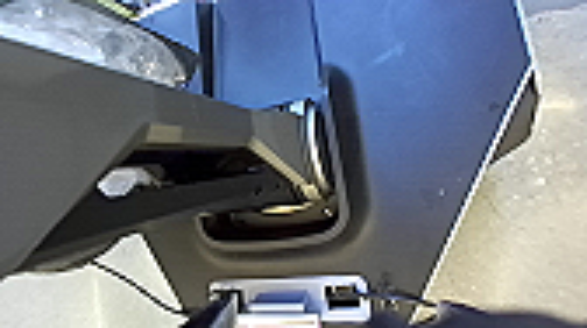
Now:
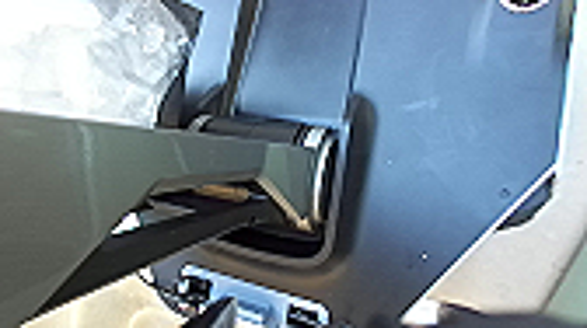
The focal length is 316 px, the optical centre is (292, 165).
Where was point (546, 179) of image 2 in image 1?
[529, 79]
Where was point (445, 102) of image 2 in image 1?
[409, 44]
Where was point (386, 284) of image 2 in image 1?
[412, 232]
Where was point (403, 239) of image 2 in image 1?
[414, 182]
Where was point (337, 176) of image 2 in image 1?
[330, 140]
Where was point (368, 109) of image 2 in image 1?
[341, 76]
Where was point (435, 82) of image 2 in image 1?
[393, 30]
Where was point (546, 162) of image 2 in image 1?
[521, 64]
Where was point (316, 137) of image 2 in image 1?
[298, 107]
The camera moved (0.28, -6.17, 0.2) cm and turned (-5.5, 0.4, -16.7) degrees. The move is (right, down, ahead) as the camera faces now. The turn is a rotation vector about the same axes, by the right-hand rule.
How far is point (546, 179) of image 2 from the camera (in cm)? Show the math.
In image 1: (529, 79)
Lens distortion: small
Without the rotation = (529, 79) rotated by (5.5, -0.4, 16.7) degrees = (550, 120)
Parallax in y = 120 - 179 = -59 px
Pixels from centre = 120 - 165 = -45 px
Depth = (focal length × move down - pixels from centre × move ahead) / parallax = (316 × (-6.17) - (-45) × 0.2) / (-59) = (-1949.72 - (-9)) / (-59) = -1940.72 / (-59) = 32.9 cm
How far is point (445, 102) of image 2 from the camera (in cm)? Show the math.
In image 1: (409, 44)
Lens distortion: small
Without the rotation = (409, 44) rotated by (5.5, -0.4, 16.7) degrees = (446, 49)
Parallax in y = 49 - 102 = -53 px
Pixels from centre = 49 - 165 = -116 px
Depth = (focal length × move down - pixels from centre × move ahead) / parallax = (316 × (-6.17) - (-116) × 0.2) / (-53) = (-1949.72 - (-23.2)) / (-53) = -1926.52 / (-53) = 36.3 cm
